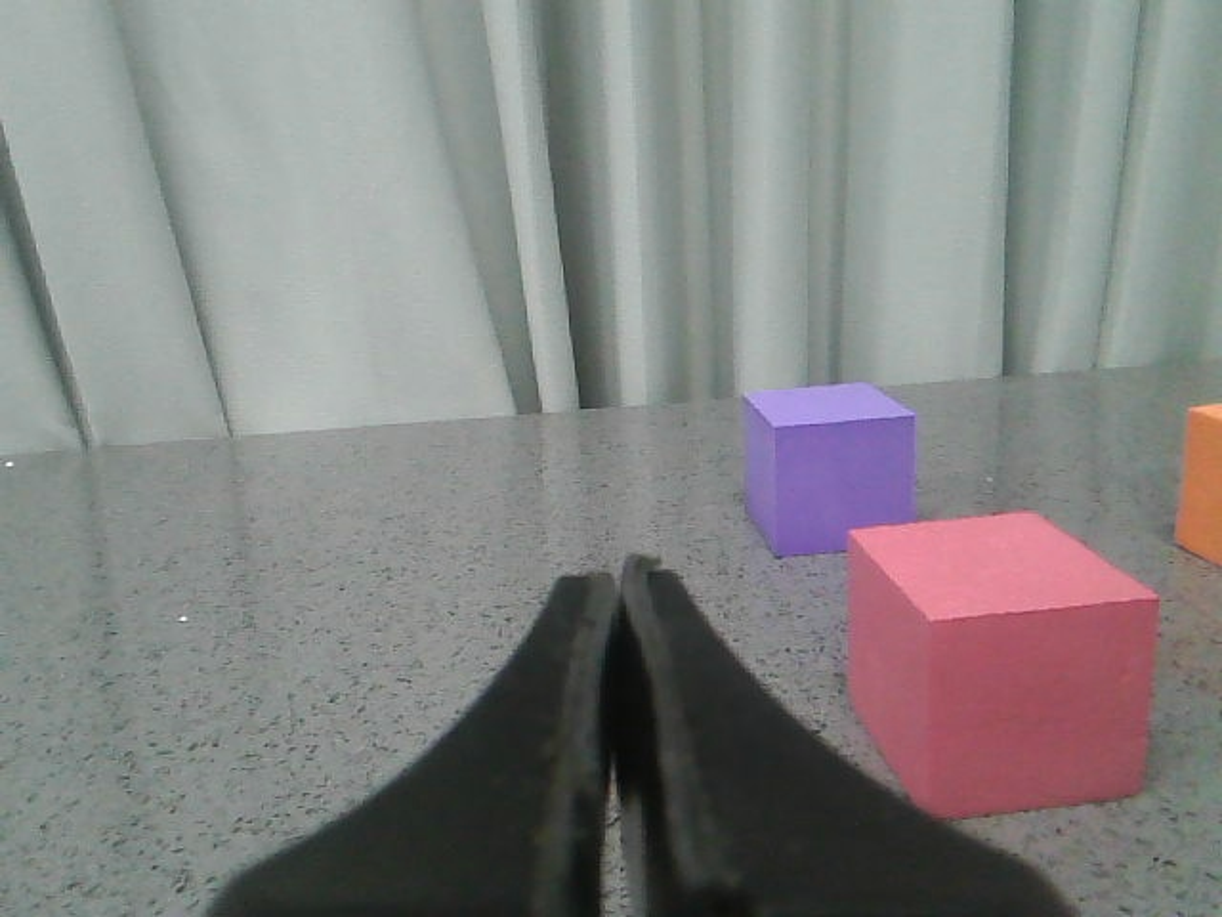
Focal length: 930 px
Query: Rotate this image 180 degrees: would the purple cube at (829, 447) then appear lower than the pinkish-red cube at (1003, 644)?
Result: yes
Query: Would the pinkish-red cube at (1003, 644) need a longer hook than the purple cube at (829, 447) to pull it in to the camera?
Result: no
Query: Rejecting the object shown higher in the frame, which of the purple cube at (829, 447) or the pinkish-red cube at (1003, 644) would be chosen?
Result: the pinkish-red cube
